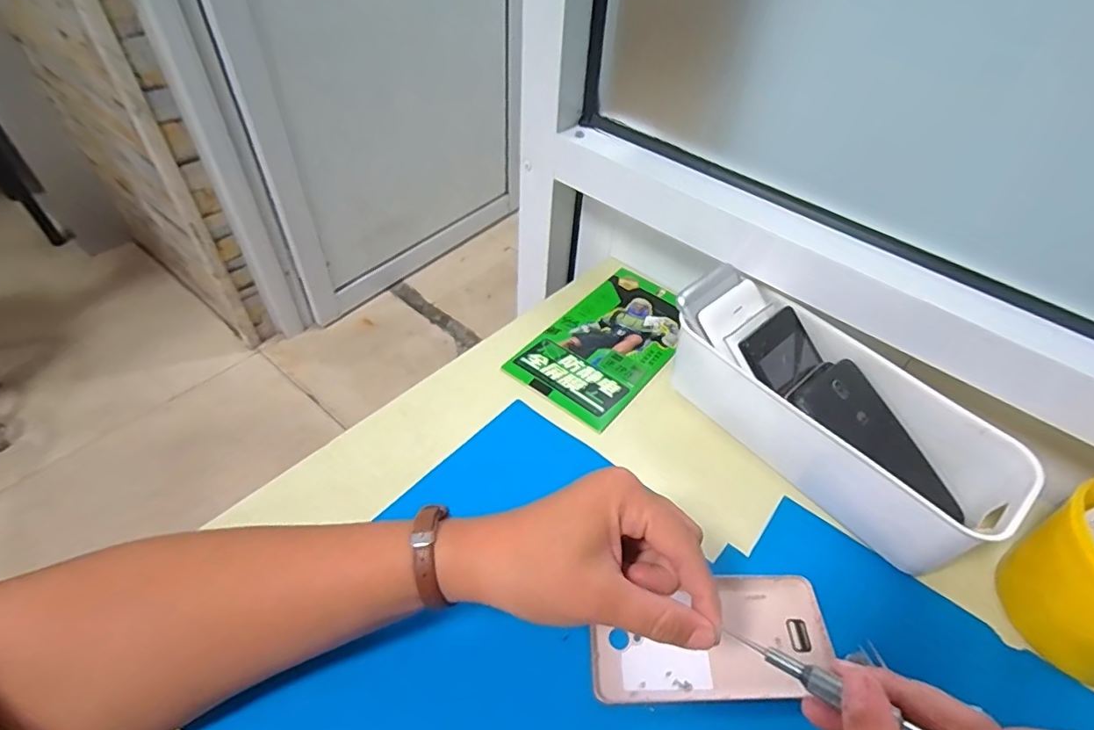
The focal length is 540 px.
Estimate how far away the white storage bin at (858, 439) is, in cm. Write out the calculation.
Opposite edges: (678, 298), (1026, 516)
Real span ≈ 31.2 cm
Span in the image = √((1026 − 678)² + (516 − 298)²) = 411 px
Depth = focal length × real span ÷ span in the image = 540 × 31.2 ÷ 411 = 41.0 cm
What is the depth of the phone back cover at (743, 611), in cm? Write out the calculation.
Opposite edges: (591, 646), (830, 639)
Real span ≈ 14.7 cm
Span in the image = √((830 − 591)² + (646 − 639)²) = 239 px
Depth = focal length × real span ÷ span in the image = 540 × 14.7 ÷ 239 = 33.2 cm
